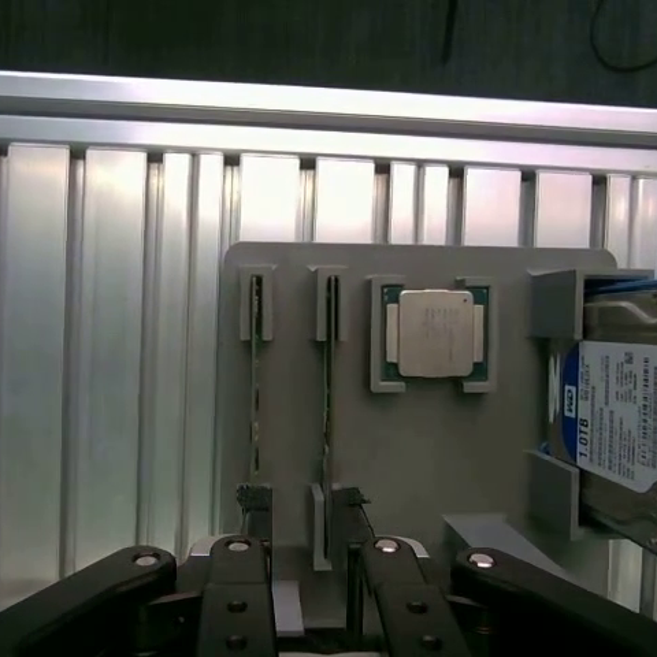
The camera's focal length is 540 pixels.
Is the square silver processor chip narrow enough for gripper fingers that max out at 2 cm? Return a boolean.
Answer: false
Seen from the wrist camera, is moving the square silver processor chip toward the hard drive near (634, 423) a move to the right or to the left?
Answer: right
